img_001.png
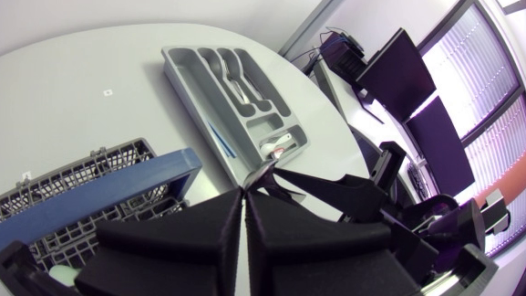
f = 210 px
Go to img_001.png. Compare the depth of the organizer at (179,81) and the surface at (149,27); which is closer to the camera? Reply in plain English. The organizer at (179,81) sits closer.
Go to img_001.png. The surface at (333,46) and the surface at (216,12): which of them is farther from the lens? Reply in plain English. The surface at (333,46) is the farther one.
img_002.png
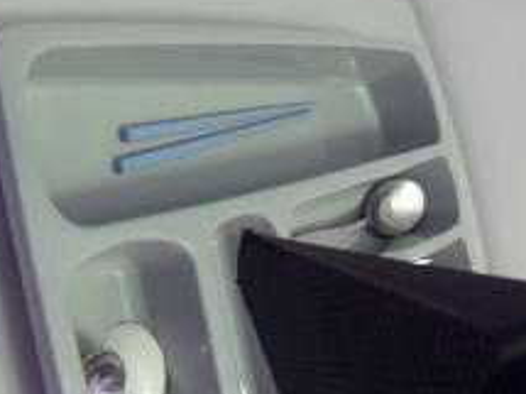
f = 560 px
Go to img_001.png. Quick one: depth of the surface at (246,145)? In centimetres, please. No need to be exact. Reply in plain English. It's about 43 centimeters away.
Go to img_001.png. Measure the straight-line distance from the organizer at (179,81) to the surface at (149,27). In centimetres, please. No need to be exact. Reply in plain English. It's about 30 centimeters.
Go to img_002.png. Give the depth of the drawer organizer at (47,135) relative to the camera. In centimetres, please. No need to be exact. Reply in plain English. Approximately 22 centimeters.
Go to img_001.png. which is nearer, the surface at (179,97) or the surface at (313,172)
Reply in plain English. The nearer one is the surface at (179,97).
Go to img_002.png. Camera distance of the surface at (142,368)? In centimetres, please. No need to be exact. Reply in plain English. The depth is 23 centimeters.
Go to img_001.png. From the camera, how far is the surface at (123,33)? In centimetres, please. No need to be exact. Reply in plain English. Maybe 41 centimeters.
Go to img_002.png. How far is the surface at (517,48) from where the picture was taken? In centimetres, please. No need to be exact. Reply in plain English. 59 centimeters or so.
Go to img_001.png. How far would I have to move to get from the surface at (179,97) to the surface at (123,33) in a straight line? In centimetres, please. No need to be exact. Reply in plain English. I'd say 28 centimeters.
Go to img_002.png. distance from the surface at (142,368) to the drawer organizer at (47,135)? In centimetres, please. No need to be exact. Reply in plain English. I'd say 11 centimeters.
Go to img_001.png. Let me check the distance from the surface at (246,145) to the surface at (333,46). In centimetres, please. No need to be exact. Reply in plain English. That's roughly 109 centimeters.
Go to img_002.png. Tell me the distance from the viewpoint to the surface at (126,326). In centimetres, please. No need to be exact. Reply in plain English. I'd say 23 centimeters.
